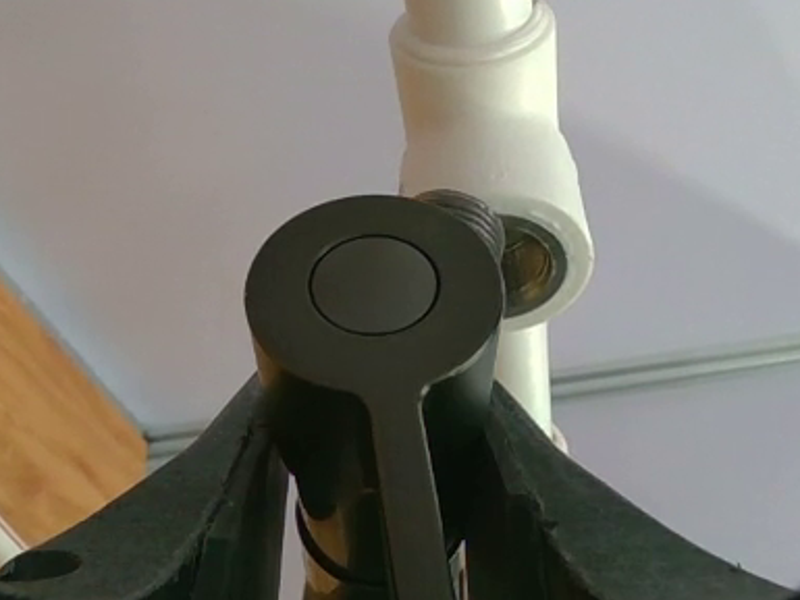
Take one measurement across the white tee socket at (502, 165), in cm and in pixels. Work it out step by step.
Real size ≈ 3.4 cm
Endpoints: (402, 182), (570, 154)
Size in pixels = √((570 - 402)² + (182 - 154)²) = 170 px
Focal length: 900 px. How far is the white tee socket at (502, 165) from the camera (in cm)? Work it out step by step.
Distance = focal length × real size / size in pixels = 900 × 3.4 / 170 = 18.0 cm
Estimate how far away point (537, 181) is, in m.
0.171
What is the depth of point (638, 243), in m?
0.856
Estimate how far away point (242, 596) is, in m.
0.071
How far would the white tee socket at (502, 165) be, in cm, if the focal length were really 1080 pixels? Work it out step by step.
Distance = focal length × real size / size in pixels = 1080 × 3.4 / 170 = 21.6 cm
